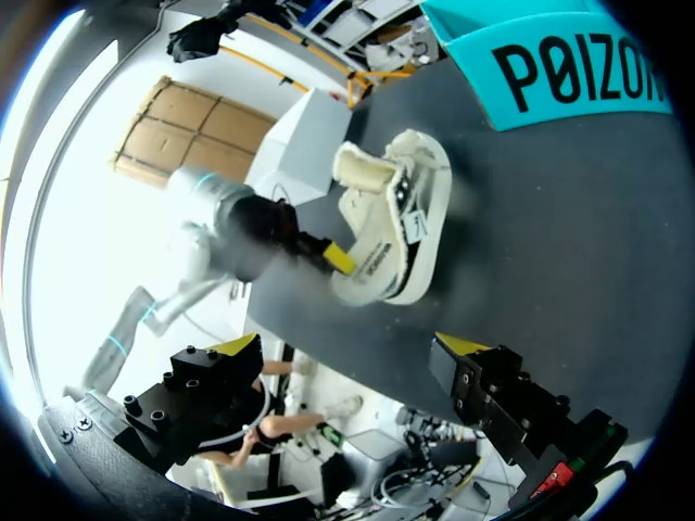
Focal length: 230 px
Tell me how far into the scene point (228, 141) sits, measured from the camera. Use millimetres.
~1337 millimetres.

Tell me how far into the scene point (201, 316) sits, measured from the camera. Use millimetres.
~1359 millimetres.

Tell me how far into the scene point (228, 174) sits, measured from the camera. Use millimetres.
~1354 millimetres.

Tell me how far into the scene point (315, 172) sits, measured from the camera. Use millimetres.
~520 millimetres.

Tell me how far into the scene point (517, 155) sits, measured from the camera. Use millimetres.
~214 millimetres.

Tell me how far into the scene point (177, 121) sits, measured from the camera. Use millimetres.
~1082 millimetres.

